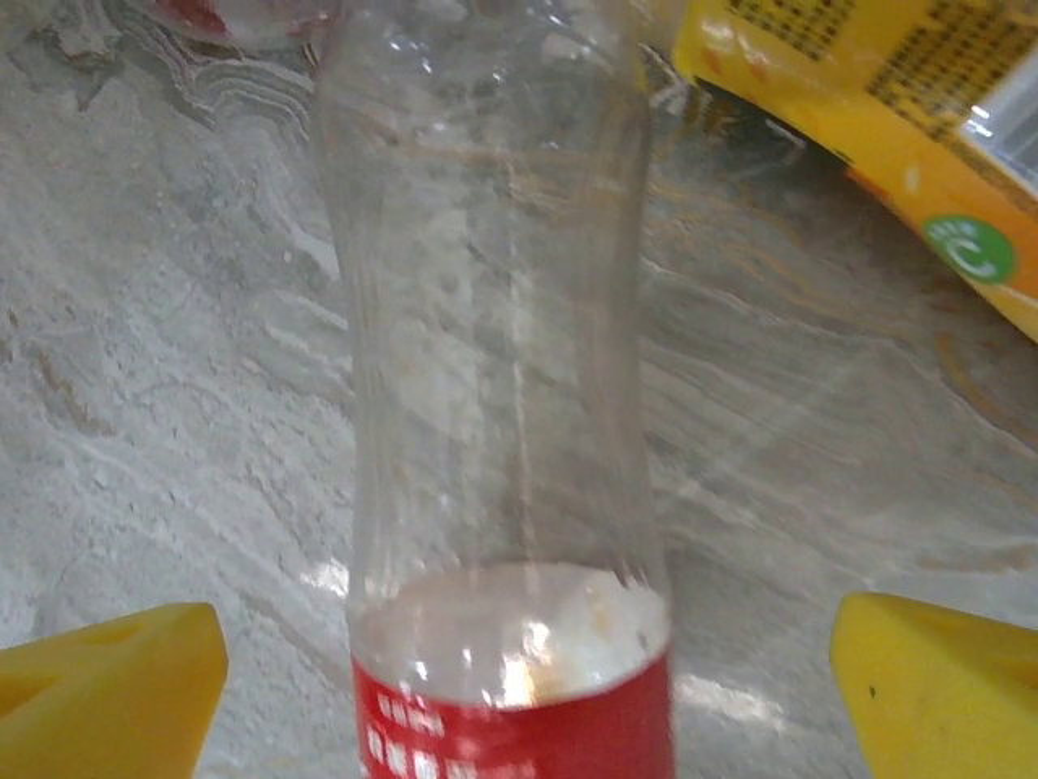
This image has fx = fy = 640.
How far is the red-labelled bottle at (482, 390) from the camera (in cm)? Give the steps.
Actual span ≈ 7.1 cm
Edges: (356, 396), (638, 383)
Apparent span = √((638 − 356)² + (396 − 383)²) = 282 px
Depth = focal length × actual span ÷ apparent span = 640 × 7.1 ÷ 282 = 16.1 cm
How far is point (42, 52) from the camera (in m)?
0.171
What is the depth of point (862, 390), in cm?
13.9
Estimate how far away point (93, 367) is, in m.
0.176
